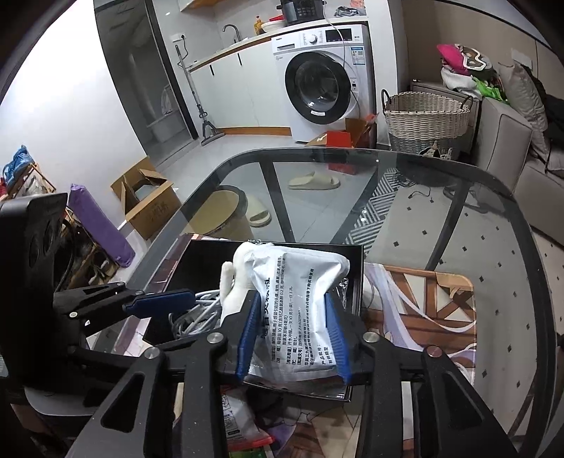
I need to know which is nearer the camera, the washing machine @ (x=324, y=81) or the box @ (x=208, y=257). Reply in plain English. Answer: The box is closest.
In this picture, how far from the camera is the wicker basket @ (x=423, y=120)? I need it in centimetres. Reply in plain English. Answer: 66.1 cm, roughly.
As seen in the photo, which lies farther from the camera: the patterned mat @ (x=423, y=310) or the white printed packet @ (x=300, y=303)? Reply in plain English. Answer: I think the patterned mat.
What is the distance between the camera and the surface at (x=181, y=189)? I need it in centimetres. Reply in plain English. Answer: The depth is 137.1 cm.
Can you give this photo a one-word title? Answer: Gripping
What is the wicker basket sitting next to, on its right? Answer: A grey sofa
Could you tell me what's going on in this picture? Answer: A black gripper with blue fingertips holds a white printed packet over a black box on a glass table, with a living area and a washing machine in the background.
